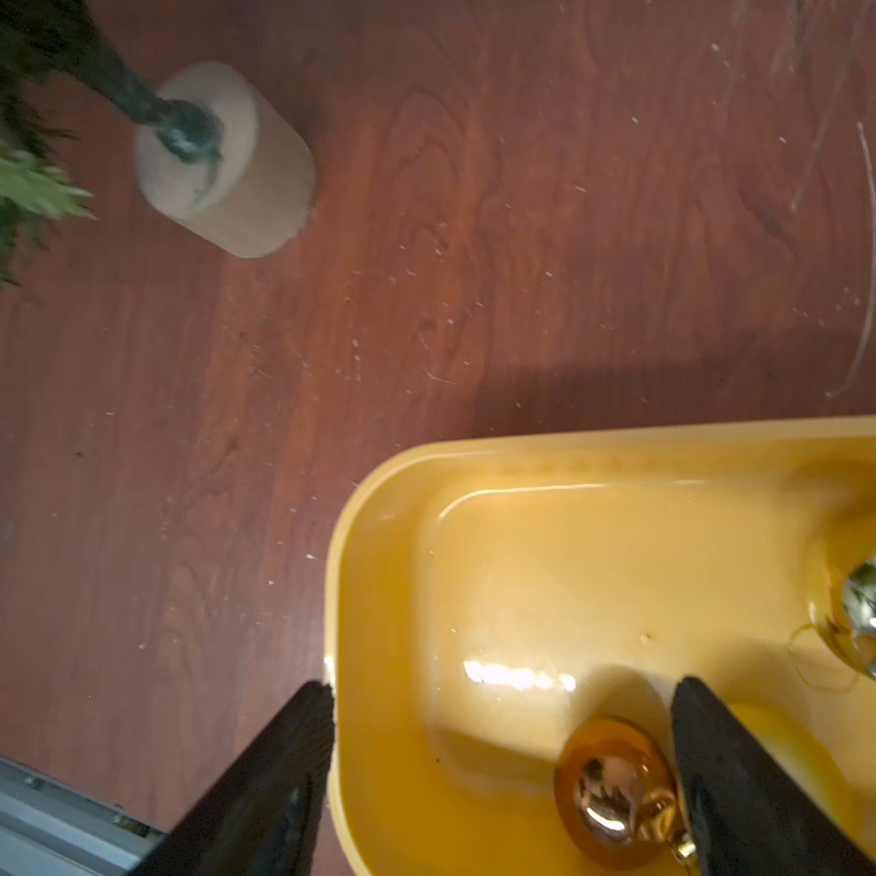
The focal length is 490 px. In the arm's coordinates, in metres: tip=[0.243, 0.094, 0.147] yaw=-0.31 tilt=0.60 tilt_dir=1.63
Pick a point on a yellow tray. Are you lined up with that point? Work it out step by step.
Yellow tray: at (550, 573)
Where the gripper would land, going straight down: (578, 575)
Offset right in the picture ≈ -0.013 m
Offset up in the picture ≈ 0.000 m
Picture right, in the arm's axes = (cos(yaw), sin(yaw)) = (cos(-0.31), sin(-0.31)) = (0.952, -0.305)
Picture up, in the arm's axes = (-sin(yaw), cos(yaw)) = (0.305, 0.952)
Move = offset right × picture right + offset up × picture up = -0.013 × (0.952, -0.305) + 0.000 × (0.305, 0.952) = (-0.012, 0.004) m
Goal = tip + move = (0.243, 0.094) + (-0.012, 0.004) = (0.231, 0.098) m
Distance to move = √((-0.012)² + 0.004²) = 0.013 m
Lined up (within 0.02 m)? 0.013 < 0.02, so yes
